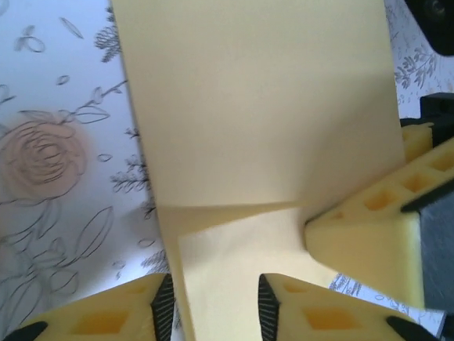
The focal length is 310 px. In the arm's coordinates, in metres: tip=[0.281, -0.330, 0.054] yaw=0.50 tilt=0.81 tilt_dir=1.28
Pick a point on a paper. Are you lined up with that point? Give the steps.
Paper: pixel (250, 77)
Spot straight below the gripper: (159, 266)
Gap right in the image ~ 0.031 m
Gap up in the image ~ 0.079 m
Image right, in the arm's axes = (cos(yaw), sin(yaw)) = (cos(0.50), sin(0.50)) = (0.878, 0.479)
Image up, in the arm's axes = (-sin(yaw), cos(yaw)) = (-0.479, 0.878)
Move = gap right * image right + gap up * image up = 0.031 * (0.878, 0.479) + 0.079 * (-0.479, 0.878) = (-0.011, 0.084) m
Goal = tip + move = (0.281, -0.330) + (-0.011, 0.084) = (0.270, -0.246) m
Length of the move = sqrt((-0.011)**2 + 0.084**2) = 0.085 m
Lined up (within 0.02 m)? 0.085 >= 0.02, so no
